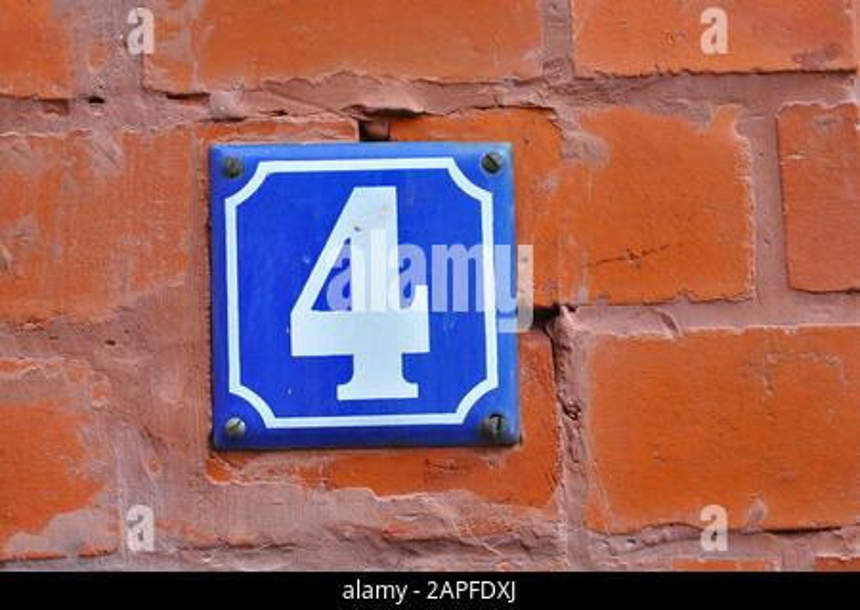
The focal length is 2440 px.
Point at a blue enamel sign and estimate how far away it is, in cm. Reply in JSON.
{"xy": [364, 293], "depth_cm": 83.8}
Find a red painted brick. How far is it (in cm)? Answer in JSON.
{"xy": [622, 203], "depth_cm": 85.1}
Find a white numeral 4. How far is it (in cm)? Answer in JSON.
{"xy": [369, 303], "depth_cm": 83.8}
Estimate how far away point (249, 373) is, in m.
0.839
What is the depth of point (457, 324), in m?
0.840
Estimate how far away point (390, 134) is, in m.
0.854
